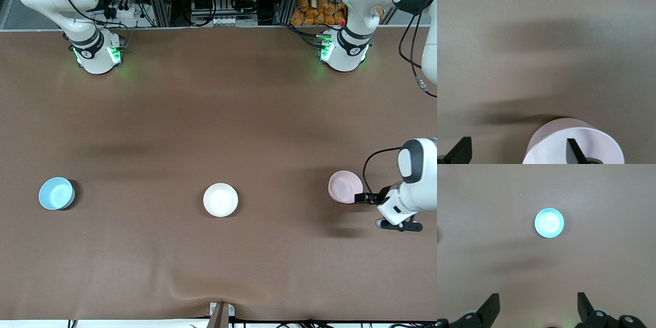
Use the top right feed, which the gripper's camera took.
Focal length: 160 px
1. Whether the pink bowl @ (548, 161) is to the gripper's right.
Yes.
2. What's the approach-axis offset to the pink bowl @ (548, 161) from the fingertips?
6.0 centimeters.
